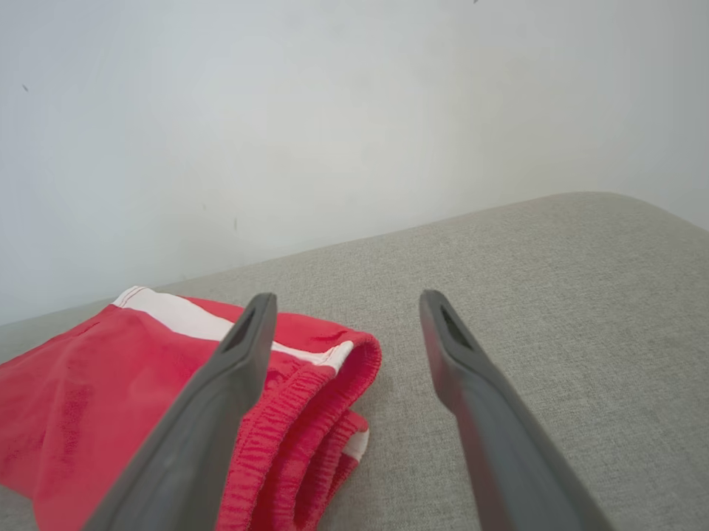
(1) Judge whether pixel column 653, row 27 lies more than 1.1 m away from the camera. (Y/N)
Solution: N
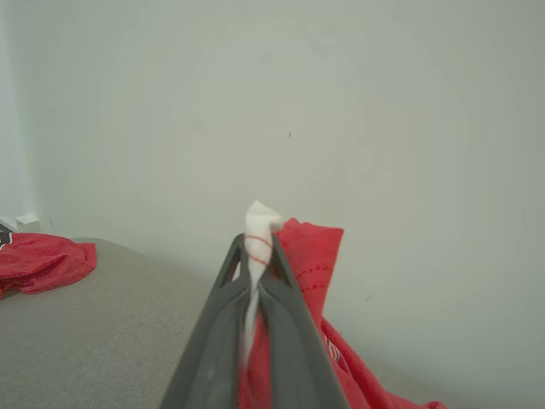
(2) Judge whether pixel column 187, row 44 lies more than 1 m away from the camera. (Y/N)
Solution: N
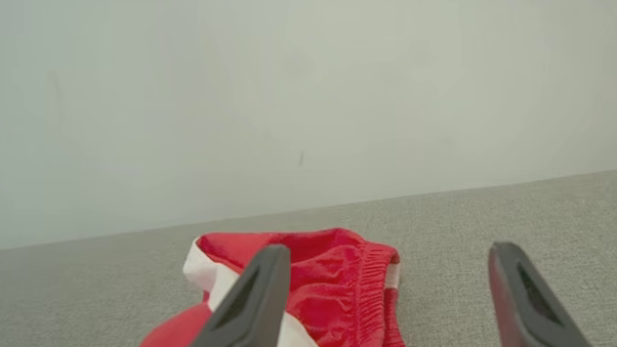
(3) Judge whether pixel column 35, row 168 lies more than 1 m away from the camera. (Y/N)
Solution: N
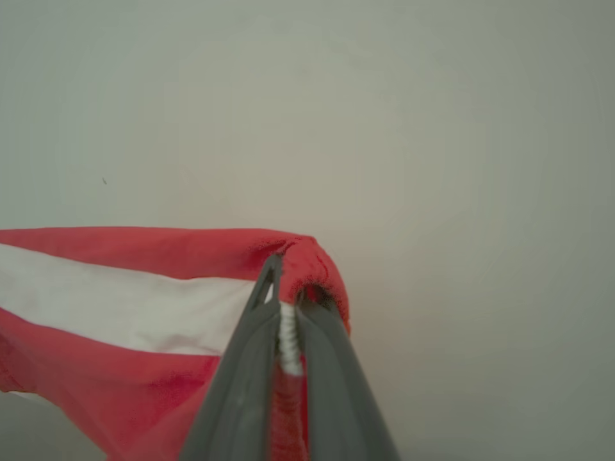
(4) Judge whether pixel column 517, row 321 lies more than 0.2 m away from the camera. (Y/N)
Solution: Y
